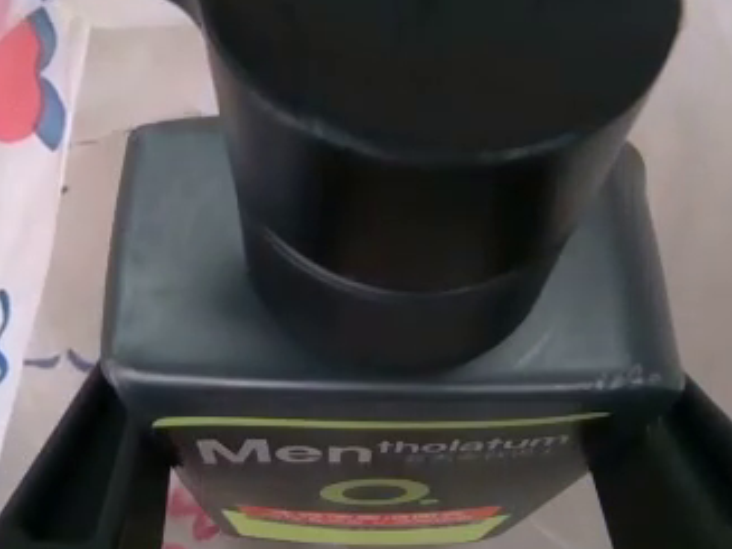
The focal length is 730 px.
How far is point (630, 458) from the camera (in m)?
0.096
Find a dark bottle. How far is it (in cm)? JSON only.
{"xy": [386, 305], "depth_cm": 6.3}
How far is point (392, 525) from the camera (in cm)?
13.3
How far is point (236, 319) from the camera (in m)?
0.079
